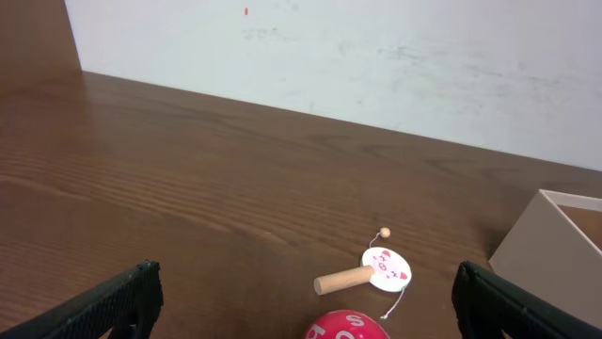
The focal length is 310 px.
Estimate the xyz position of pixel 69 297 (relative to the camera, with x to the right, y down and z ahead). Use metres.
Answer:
(-0.187, 0.101, 0.241)

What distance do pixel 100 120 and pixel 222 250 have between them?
1.116 ft

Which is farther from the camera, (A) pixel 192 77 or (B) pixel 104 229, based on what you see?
(A) pixel 192 77

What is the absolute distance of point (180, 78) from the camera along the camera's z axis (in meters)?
0.622

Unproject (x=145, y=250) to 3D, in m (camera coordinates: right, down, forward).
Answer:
(-0.151, 0.076, 0.290)

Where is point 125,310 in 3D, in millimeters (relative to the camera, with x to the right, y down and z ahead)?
(-47, 37, 79)

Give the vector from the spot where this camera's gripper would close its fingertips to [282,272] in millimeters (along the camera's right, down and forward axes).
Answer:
(-19, 64, 196)

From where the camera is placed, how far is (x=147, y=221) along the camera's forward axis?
31.9cm

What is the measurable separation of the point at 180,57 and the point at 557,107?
2.289 feet

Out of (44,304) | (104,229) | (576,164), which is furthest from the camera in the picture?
(576,164)

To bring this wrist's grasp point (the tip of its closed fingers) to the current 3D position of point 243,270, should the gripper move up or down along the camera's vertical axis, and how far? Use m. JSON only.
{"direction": "down", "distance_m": 0.060}

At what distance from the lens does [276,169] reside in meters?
0.434

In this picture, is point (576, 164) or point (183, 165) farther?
point (576, 164)

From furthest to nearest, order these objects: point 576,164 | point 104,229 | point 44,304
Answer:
1. point 576,164
2. point 104,229
3. point 44,304

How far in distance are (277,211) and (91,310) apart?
295 mm

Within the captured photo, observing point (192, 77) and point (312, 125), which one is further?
point (192, 77)

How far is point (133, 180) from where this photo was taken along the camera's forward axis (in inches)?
14.61

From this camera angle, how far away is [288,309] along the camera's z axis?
261 millimetres

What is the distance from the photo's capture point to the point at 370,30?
51.3 cm

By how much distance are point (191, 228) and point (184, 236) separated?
0.041ft

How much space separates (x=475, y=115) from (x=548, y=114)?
0.120 meters

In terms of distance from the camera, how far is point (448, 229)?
0.377m

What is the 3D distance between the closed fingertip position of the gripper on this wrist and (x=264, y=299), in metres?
0.190

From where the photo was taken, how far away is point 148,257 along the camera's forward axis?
283 millimetres

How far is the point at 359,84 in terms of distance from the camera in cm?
56.3

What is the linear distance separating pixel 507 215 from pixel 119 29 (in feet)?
2.438

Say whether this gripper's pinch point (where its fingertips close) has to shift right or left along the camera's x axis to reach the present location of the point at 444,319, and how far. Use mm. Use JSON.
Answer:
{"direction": "right", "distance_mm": 128}
